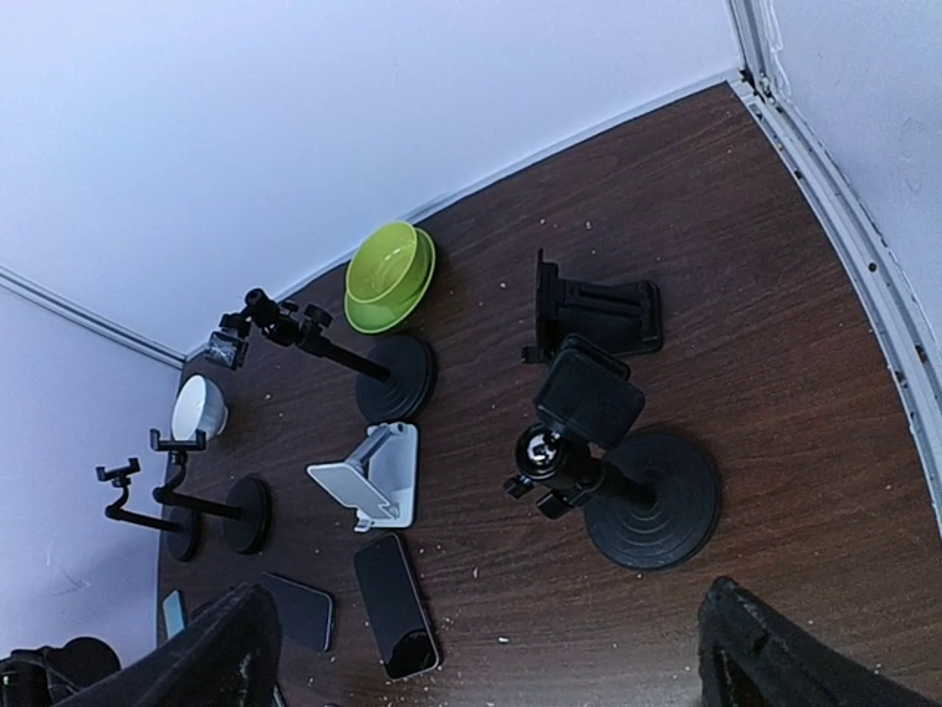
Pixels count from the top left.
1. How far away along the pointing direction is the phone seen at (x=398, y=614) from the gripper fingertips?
Around 0.241 m to go.
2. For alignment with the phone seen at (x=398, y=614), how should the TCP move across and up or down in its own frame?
Go 0.083 m to the left and 0.333 m down.
